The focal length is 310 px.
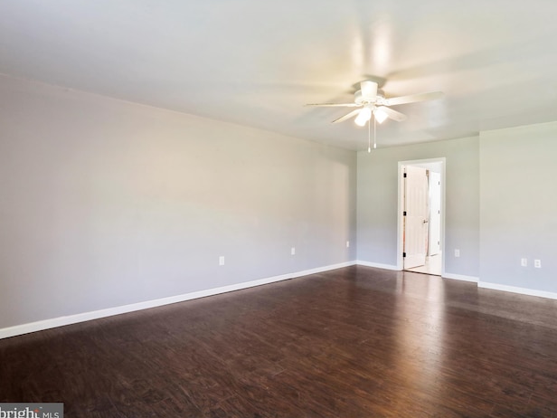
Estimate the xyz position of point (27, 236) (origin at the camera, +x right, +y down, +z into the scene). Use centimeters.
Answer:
(-241, 26, 302)

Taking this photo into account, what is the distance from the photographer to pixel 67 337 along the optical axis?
2942mm

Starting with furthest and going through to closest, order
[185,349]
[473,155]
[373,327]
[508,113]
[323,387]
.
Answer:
[473,155], [508,113], [373,327], [185,349], [323,387]

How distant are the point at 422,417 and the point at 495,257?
3.83m

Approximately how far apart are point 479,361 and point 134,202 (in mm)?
3746

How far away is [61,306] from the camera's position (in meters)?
3.20

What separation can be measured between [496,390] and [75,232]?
3.91 m

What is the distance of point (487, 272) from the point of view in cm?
478

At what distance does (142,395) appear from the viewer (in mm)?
2046

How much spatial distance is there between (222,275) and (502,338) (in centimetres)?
332

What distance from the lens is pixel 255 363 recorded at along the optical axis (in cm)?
248

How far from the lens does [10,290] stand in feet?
9.62

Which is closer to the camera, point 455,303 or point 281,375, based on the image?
point 281,375

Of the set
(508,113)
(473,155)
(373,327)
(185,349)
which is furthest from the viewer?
(473,155)

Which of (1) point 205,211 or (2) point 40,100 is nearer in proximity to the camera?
(2) point 40,100

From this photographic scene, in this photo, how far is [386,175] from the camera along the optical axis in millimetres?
6310

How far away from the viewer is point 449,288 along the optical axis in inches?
188

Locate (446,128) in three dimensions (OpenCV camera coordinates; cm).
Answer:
(254, -121, 467)

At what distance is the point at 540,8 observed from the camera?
5.89 feet

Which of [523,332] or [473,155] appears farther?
[473,155]

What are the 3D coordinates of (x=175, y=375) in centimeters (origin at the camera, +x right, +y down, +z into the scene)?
(-75, 122, 229)

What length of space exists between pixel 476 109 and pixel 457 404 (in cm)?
325

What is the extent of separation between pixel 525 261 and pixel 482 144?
185cm
